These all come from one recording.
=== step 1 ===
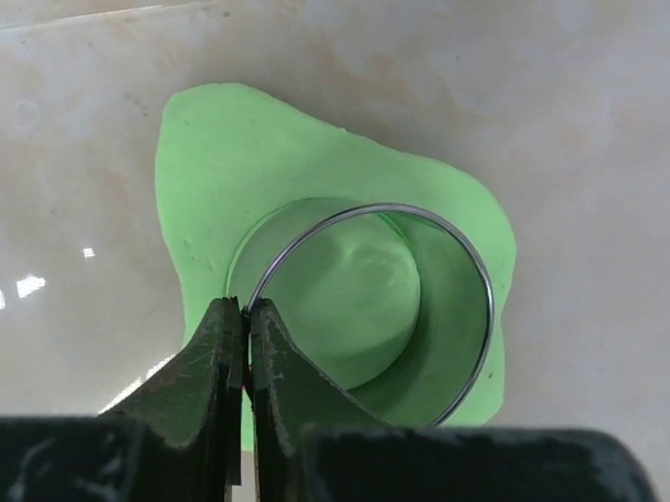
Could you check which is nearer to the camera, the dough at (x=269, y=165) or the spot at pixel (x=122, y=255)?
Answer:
The dough at (x=269, y=165)
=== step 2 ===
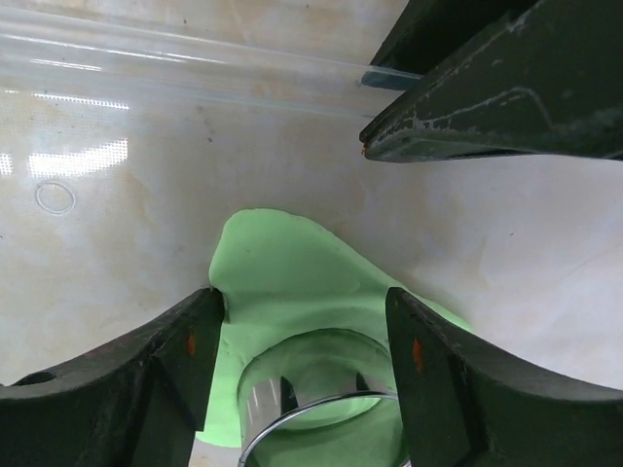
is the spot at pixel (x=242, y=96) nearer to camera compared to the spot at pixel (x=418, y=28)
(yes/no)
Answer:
No
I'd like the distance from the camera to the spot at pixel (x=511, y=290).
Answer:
179 millimetres
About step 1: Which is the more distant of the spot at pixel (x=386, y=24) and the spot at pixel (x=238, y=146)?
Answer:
The spot at pixel (x=386, y=24)
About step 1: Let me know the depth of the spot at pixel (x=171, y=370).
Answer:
91 millimetres
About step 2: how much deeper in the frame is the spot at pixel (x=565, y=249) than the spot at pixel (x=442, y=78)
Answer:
96 millimetres
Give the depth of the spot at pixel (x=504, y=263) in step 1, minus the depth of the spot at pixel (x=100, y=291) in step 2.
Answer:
28 millimetres
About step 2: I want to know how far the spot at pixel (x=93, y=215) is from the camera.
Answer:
127 millimetres
